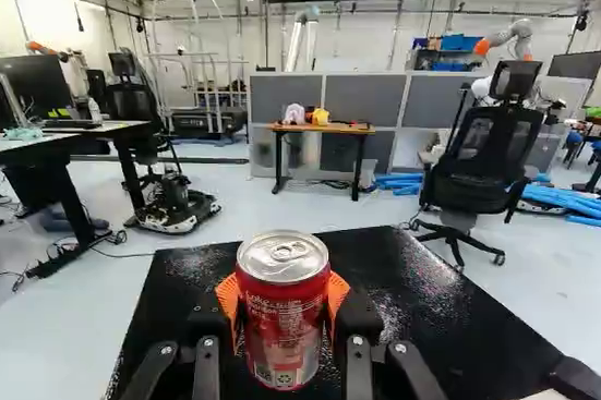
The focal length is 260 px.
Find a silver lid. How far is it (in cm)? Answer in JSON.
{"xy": [278, 256], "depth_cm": 16.5}
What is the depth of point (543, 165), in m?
2.81
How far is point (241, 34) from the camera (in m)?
6.44
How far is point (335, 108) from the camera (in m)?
2.85
